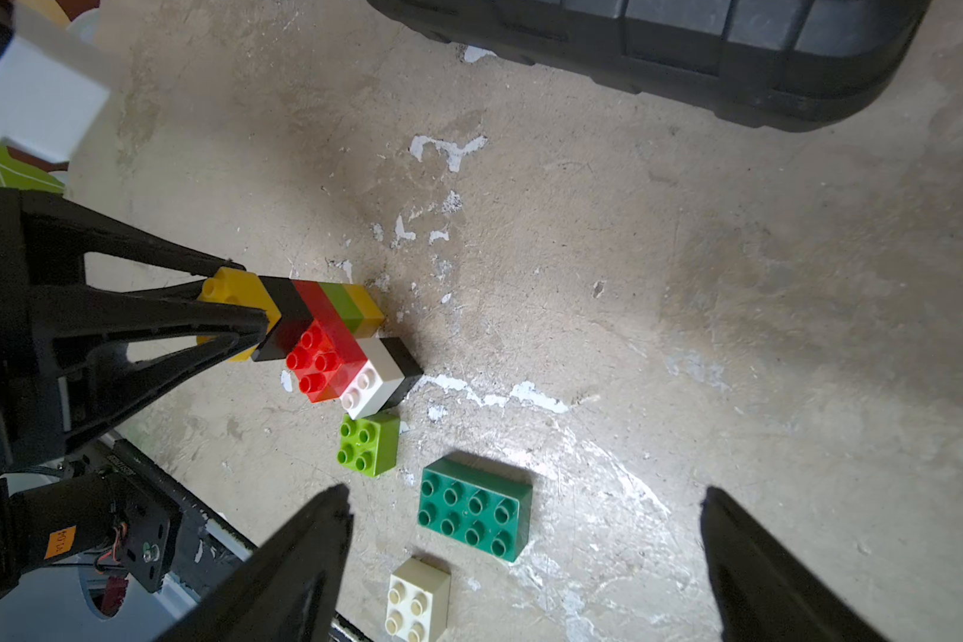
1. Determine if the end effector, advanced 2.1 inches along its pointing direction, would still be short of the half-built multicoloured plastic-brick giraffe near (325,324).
yes
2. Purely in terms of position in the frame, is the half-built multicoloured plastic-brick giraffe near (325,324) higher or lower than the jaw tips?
higher
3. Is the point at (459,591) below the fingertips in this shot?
yes
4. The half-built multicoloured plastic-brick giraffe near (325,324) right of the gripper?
no
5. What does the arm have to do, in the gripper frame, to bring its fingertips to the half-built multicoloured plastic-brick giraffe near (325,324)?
left 4.3 inches, down 1.3 inches, forward 5.1 inches
